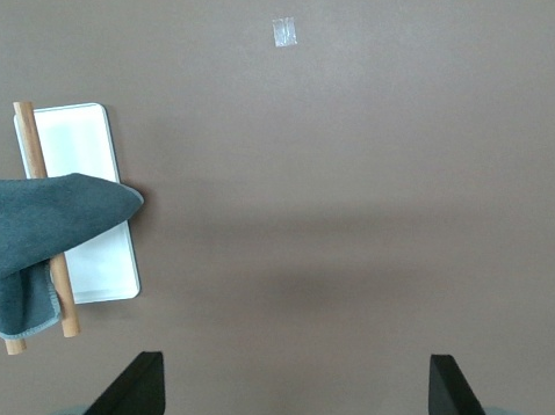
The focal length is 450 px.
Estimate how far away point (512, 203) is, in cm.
53.5
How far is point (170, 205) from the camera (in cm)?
54.3
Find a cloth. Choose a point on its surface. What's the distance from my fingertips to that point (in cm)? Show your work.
Where the fingertips would meet: pixel (299, 362), depth ≈ 16.4 cm
Cloth: pixel (11, 223), depth ≈ 40.9 cm
Forward = object depth - fingertip depth = 40.9 - 16.4 = 24.5 cm
Right of the fingertips ≈ -28.0 cm
Down from the fingertips ≈ -3.4 cm
Straight-line distance = sqrt(forward^2 + right^2 + down^2) = sqrt(24.5^2 + (-28.0)^2 + (-3.4)^2) = 37.4 cm
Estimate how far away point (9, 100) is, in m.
0.525
